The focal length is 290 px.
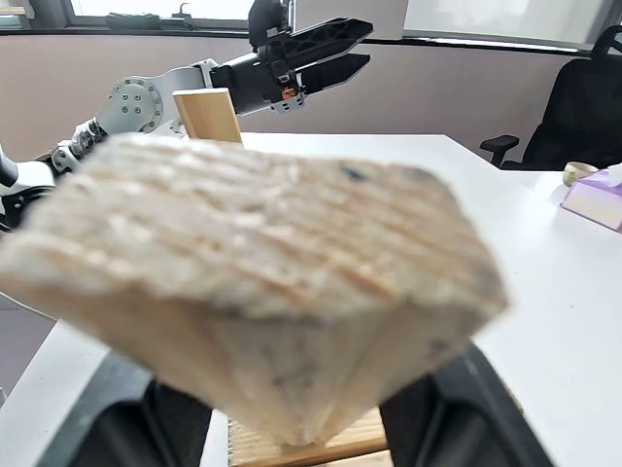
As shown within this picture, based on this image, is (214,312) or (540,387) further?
(540,387)

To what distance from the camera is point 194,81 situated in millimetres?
285

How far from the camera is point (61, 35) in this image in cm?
109.7

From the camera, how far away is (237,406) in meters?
0.06

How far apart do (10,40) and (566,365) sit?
6.014 feet

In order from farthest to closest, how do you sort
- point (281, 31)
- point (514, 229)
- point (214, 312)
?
point (514, 229) > point (281, 31) > point (214, 312)

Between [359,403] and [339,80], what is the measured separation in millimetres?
305

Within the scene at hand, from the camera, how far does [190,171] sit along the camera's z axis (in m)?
0.05

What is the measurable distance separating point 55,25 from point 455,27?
5.543ft

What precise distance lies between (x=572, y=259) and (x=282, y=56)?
1.612 feet

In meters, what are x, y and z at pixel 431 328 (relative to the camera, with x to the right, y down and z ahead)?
(0.021, 0.013, 0.048)

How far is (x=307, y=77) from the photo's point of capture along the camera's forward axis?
28.5cm

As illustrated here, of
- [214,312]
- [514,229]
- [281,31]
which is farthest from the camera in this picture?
[514,229]

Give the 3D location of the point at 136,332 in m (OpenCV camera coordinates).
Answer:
(-0.026, 0.013, 0.045)

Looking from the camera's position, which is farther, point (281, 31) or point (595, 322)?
point (595, 322)

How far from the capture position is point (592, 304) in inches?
14.35

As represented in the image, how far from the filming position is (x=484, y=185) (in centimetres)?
63.5

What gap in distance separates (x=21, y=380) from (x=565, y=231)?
0.76 metres

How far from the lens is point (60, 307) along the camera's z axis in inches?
1.63

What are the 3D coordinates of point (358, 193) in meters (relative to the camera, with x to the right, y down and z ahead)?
(0.009, -0.010, 0.051)

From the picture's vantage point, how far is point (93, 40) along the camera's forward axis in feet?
3.69

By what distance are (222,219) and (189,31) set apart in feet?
4.87

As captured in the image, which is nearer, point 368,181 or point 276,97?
point 368,181
